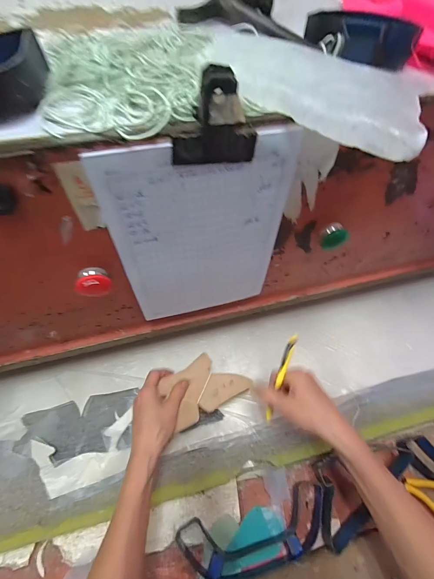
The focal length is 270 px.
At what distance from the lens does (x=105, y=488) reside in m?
0.428

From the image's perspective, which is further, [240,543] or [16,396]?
[16,396]

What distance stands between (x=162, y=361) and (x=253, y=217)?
1.151ft

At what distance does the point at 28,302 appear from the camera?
1.157ft

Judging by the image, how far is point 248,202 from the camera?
0.296 meters

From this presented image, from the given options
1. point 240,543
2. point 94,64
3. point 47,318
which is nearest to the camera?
point 94,64

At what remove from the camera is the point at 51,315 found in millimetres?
378

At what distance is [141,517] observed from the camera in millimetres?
340

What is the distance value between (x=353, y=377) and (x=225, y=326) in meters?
0.271

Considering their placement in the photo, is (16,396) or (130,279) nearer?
(130,279)

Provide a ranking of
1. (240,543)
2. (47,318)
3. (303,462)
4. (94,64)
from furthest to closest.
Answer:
1. (303,462)
2. (240,543)
3. (47,318)
4. (94,64)

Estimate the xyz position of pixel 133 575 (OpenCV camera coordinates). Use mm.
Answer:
(-94, 323, 309)

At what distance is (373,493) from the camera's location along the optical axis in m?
0.339

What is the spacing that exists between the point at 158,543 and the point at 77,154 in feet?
1.774

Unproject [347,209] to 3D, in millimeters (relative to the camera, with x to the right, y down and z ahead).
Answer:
(170, -105, 358)

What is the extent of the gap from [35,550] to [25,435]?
163mm

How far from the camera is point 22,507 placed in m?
0.420

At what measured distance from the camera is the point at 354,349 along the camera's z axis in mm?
570

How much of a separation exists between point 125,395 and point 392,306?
0.614 m

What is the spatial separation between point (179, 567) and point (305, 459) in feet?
0.829

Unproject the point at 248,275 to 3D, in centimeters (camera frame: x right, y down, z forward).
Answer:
(4.6, -2.1, 40.8)

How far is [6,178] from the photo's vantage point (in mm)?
217

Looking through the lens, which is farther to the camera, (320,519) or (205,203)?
(320,519)
